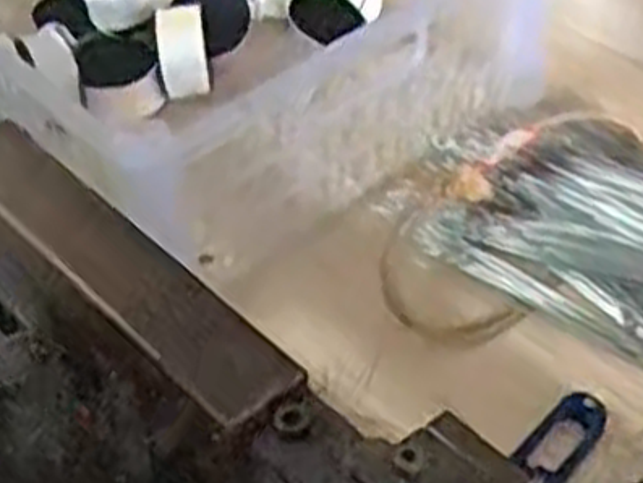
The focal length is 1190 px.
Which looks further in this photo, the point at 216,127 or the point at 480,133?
the point at 480,133

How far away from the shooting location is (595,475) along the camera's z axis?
495mm

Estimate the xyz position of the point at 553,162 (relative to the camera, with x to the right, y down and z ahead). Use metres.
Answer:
(0.116, -0.040, 0.611)

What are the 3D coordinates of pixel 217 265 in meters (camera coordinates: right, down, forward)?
(-0.050, 0.011, 0.573)

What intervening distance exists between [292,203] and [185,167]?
9.1cm

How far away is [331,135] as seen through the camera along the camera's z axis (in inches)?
21.91

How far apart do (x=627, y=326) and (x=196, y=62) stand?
25.9cm

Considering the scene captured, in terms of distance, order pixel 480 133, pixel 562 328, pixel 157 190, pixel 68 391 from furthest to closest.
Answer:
pixel 480 133
pixel 562 328
pixel 157 190
pixel 68 391

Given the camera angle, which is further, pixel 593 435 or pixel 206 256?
pixel 206 256

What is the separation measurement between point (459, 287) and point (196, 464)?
0.638ft

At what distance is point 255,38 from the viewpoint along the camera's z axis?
27.68 inches

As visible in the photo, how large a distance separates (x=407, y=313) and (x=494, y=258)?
0.054 m

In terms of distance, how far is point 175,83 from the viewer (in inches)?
25.26

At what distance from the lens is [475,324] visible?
0.554 metres

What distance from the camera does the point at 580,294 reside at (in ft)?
1.856

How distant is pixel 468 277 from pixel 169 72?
0.198m

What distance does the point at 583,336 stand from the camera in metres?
0.552

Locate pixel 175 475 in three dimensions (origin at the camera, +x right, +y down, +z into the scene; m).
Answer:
(-0.050, 0.081, 0.415)

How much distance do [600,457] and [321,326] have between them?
12.9 centimetres

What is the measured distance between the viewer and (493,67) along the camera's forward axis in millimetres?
639

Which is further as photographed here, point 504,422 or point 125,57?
point 125,57

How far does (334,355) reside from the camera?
1.762 ft

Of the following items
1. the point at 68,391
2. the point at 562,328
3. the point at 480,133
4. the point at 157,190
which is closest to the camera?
the point at 68,391
